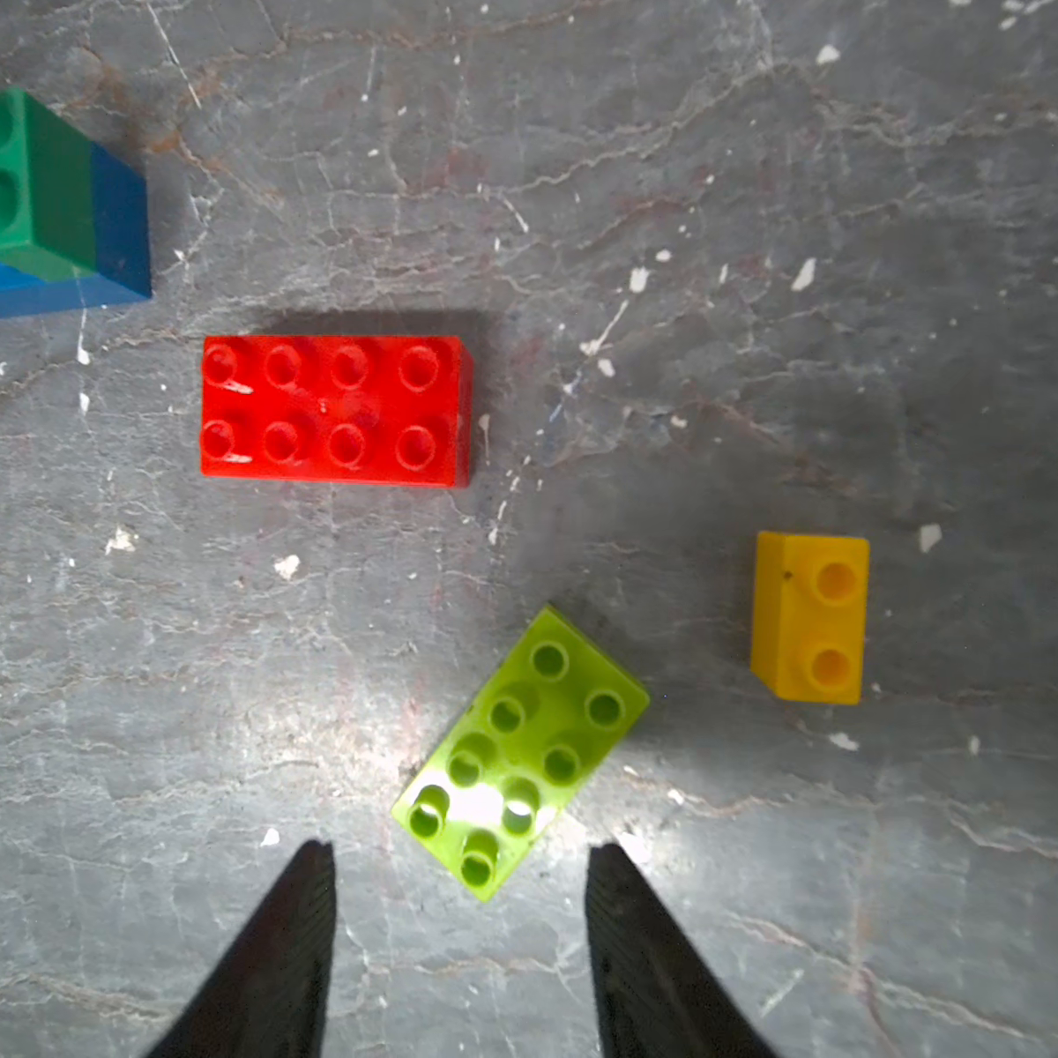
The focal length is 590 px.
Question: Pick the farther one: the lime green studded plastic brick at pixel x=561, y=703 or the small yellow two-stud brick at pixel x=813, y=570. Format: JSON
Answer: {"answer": "lime green studded plastic brick"}

